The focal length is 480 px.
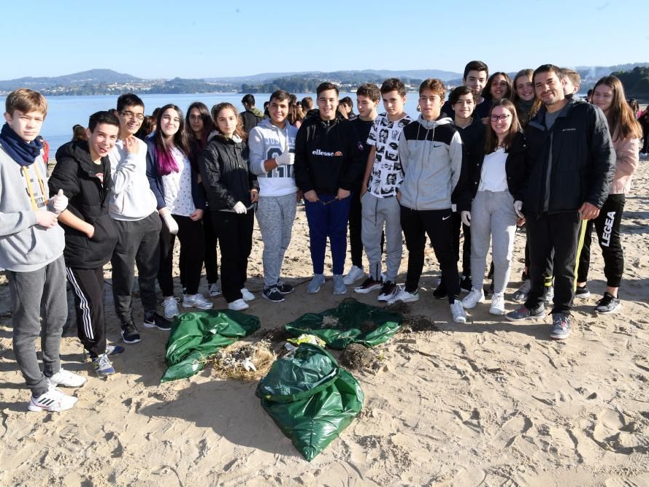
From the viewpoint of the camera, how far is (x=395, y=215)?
4205mm

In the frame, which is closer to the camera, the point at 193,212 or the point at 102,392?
the point at 102,392

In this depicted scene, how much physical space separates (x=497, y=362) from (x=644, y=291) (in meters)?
2.19

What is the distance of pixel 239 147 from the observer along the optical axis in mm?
4080

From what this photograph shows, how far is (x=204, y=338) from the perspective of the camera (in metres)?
3.67

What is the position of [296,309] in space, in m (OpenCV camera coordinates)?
(-0.26, 0.61, 4.42)

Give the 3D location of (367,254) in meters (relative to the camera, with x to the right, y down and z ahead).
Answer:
(0.41, 0.10, 4.58)

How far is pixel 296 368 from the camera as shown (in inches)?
116

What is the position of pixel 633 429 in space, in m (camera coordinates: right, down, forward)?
(1.76, 1.06, 2.77)

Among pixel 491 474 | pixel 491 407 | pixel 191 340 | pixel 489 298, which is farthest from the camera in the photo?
pixel 489 298

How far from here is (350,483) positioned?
242cm

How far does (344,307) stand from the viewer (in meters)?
4.14

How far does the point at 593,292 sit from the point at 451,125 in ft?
7.46

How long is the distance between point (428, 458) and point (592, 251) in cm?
433

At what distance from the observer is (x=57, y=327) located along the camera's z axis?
3.04 metres

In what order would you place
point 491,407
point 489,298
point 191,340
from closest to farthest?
point 491,407, point 191,340, point 489,298

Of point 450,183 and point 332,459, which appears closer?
point 332,459

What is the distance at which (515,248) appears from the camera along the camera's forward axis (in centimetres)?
600

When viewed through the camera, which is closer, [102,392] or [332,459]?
[332,459]

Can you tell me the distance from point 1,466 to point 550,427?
10.0 ft

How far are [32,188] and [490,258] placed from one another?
4.59 meters

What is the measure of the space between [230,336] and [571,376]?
249cm

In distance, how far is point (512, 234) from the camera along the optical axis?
3.92 meters
